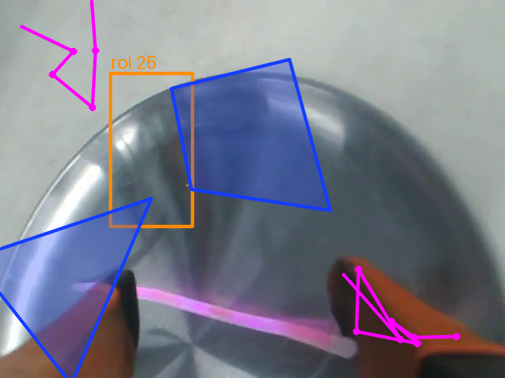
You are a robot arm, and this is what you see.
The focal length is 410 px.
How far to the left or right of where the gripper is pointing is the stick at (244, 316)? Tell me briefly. Best guess: 0.1 inches to the right.
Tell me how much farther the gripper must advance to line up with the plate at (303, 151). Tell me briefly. Looks like 2.7 inches.
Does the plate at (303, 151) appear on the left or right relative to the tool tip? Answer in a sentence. Pretty sure it's right.
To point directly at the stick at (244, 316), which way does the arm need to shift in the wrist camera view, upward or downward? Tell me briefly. Down, in the camera frame.
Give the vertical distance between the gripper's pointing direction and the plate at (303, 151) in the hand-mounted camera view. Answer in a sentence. Move 1.0 inches up.
